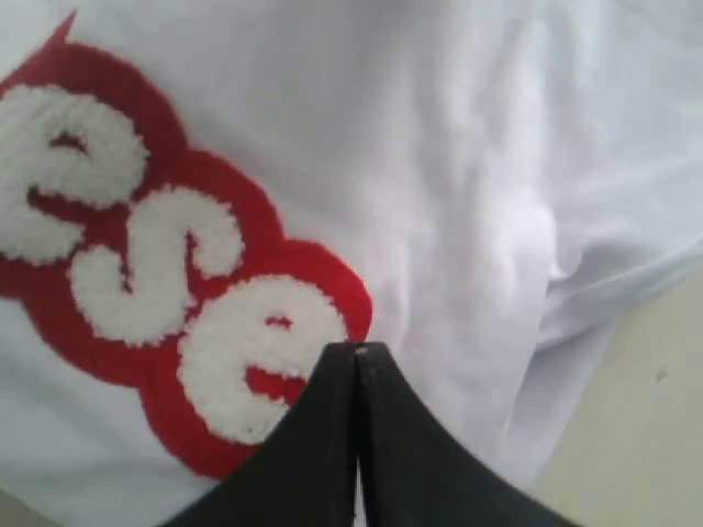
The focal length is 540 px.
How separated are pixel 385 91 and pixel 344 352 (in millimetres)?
120

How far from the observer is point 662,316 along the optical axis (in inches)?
8.23

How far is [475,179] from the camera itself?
0.664 ft

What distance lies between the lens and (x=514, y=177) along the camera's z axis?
20.5cm

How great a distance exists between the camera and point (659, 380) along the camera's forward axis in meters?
0.21

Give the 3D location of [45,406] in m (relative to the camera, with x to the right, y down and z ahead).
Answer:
(-0.102, 0.056, 0.184)

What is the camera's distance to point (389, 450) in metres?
0.07

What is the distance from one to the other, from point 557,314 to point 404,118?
93mm

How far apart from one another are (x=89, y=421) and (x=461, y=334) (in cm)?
13.2

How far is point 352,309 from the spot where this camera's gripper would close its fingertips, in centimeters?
7.5

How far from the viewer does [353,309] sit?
0.637ft

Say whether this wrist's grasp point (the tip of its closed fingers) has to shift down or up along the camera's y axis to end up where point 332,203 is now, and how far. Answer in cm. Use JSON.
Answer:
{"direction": "up", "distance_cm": 4.5}

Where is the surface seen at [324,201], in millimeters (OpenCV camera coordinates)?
(-9, -14, 197)

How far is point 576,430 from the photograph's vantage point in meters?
0.20

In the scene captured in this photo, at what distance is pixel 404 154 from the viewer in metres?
0.20

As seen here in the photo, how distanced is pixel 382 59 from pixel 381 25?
1.2 centimetres

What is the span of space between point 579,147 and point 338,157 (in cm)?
9.3

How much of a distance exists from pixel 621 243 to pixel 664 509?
102 mm

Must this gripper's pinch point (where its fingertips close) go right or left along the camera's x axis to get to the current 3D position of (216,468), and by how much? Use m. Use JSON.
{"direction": "left", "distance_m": 0.047}

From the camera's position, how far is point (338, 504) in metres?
0.06

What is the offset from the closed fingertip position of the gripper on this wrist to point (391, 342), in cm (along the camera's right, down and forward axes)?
(1.4, 0.5, 7.6)

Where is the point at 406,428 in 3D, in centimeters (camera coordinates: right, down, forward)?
(0.9, 2.8, 8.1)
